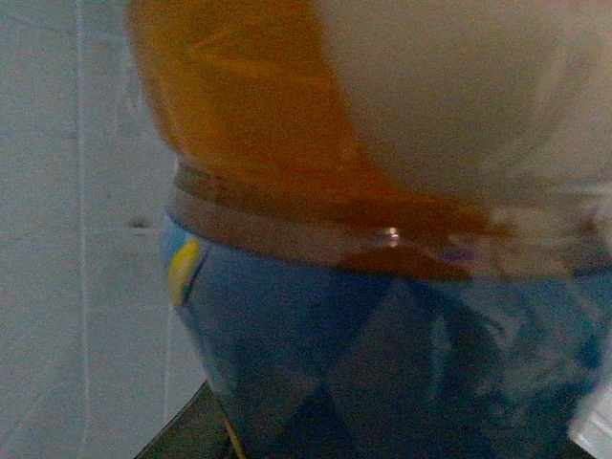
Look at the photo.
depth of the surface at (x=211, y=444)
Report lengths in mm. It's roughly 68 mm from the lens.
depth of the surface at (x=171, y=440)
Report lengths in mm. It's roughly 66 mm from the lens.
